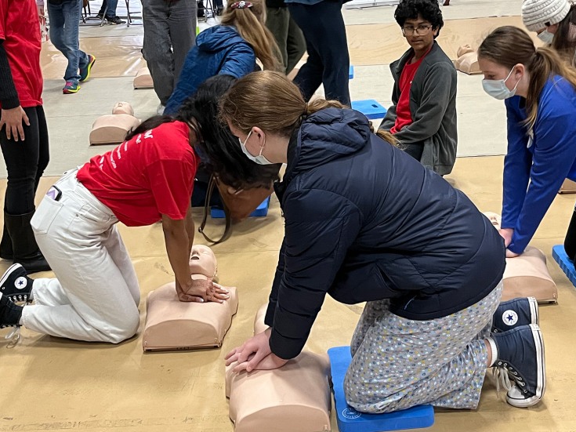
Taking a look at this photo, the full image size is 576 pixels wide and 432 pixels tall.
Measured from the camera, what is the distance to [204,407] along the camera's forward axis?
212 cm

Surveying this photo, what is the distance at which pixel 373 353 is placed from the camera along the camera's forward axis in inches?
74.0

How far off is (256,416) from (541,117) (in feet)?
4.49

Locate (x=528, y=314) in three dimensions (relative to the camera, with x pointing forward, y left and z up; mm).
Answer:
(2097, -748, -305)

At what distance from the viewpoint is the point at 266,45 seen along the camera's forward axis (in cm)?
324

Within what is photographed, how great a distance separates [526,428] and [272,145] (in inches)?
43.1

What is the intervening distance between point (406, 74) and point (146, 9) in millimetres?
1695

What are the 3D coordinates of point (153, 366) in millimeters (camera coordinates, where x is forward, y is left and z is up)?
(2320, 453, -509)

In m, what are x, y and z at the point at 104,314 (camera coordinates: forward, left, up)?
(2.38, 0.63, -0.34)

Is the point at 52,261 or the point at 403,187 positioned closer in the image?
the point at 403,187

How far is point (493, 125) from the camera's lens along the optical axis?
4.36 metres

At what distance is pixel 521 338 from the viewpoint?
199 centimetres

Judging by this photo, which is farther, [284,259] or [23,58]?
[23,58]

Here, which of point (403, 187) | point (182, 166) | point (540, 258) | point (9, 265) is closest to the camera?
point (403, 187)

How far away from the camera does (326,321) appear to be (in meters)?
2.51

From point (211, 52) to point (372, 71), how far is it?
2.89m

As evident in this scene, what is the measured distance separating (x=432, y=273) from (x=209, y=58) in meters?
1.88

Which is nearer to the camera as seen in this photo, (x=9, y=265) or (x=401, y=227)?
(x=401, y=227)

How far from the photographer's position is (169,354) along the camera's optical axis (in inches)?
93.4

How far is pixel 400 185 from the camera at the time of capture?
1677 millimetres

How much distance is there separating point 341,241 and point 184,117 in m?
0.79

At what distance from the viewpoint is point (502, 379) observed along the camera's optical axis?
2044mm

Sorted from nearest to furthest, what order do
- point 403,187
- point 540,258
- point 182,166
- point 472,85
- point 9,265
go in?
point 403,187 < point 182,166 < point 540,258 < point 9,265 < point 472,85
